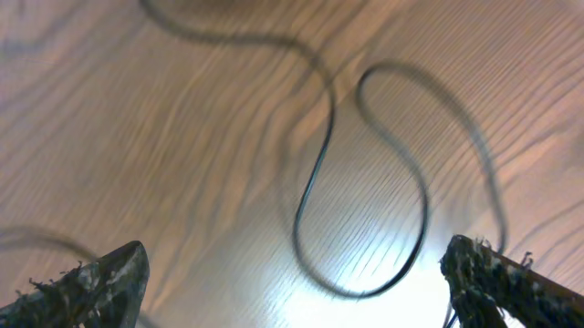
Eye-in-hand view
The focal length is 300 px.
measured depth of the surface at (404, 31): 282 millimeters.
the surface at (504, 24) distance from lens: 278 millimeters.
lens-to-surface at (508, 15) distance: 278 millimeters.
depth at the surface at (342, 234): 301 millimeters.
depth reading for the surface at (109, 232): 308 millimeters.
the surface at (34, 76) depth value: 296 millimeters.
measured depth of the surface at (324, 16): 283 millimeters.
